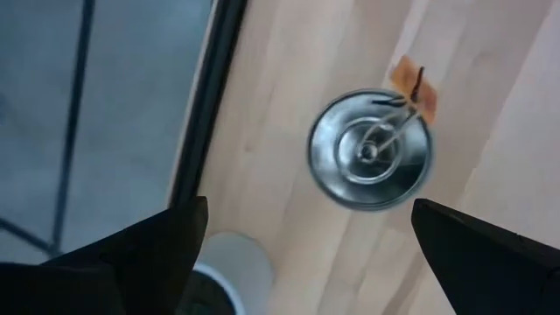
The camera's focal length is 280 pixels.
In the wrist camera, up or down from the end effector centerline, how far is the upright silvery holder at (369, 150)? Up 0.3 cm.
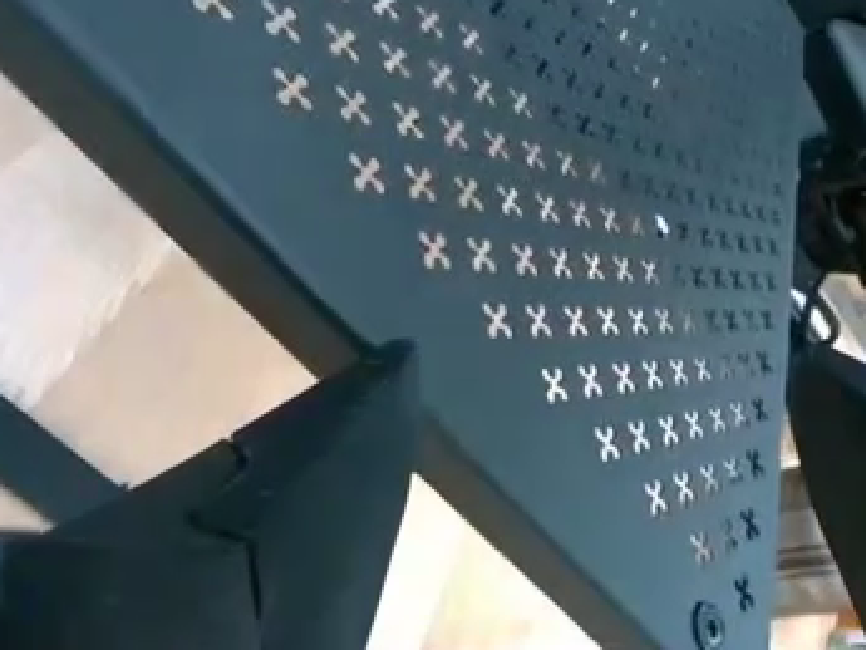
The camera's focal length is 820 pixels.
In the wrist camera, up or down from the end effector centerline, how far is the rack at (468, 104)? Up 2.9 cm.
